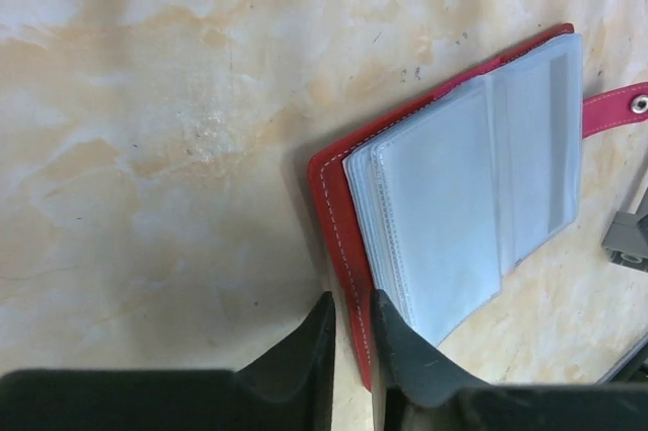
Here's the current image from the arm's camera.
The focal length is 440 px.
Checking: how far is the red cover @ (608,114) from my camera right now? ~23.4 cm
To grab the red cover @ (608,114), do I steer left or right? right
